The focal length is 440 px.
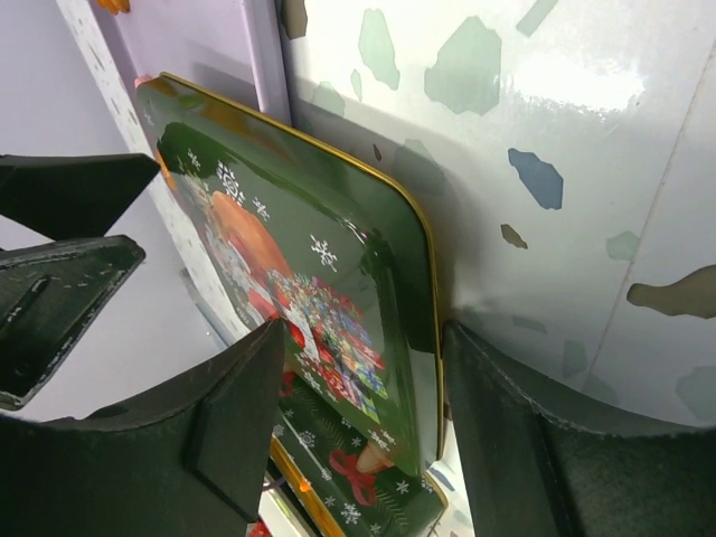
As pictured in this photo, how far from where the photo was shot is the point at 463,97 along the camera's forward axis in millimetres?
97

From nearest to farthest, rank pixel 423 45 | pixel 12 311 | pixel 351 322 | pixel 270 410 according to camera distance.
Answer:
pixel 423 45, pixel 270 410, pixel 351 322, pixel 12 311

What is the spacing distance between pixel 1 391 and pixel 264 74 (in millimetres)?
165

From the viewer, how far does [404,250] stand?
0.112 metres

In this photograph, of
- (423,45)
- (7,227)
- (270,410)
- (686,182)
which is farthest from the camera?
(7,227)

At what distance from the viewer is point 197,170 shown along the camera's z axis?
17.9cm

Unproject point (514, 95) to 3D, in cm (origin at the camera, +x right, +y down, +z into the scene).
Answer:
(2.9, -3.6, 8.7)

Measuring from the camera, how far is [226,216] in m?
0.184

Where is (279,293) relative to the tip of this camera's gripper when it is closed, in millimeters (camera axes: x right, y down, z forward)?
(-36, -10, 41)

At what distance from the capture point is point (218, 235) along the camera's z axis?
0.210 m

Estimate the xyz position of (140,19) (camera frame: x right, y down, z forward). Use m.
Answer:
(-0.128, -0.144, 0.245)

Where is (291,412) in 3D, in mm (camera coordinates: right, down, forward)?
(-46, 84, 269)

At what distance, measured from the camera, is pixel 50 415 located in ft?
2.367

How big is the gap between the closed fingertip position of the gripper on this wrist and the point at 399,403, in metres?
0.032

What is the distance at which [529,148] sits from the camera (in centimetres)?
9.0

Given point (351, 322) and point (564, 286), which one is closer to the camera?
point (564, 286)

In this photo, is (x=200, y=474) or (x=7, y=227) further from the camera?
(x=7, y=227)

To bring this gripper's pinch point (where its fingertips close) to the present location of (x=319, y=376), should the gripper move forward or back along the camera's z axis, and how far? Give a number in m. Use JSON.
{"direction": "forward", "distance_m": 0.071}

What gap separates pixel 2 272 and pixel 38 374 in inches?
1.97

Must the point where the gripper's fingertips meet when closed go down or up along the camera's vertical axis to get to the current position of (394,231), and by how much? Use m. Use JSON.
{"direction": "up", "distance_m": 0.029}

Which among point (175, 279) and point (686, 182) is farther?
point (175, 279)

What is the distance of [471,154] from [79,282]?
0.533 ft

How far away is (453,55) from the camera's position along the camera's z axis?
0.307ft

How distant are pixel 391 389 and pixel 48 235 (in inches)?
8.61

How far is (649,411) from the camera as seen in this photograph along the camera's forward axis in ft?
0.325

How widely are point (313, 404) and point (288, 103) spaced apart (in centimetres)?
18.2

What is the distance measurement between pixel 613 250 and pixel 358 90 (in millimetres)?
80
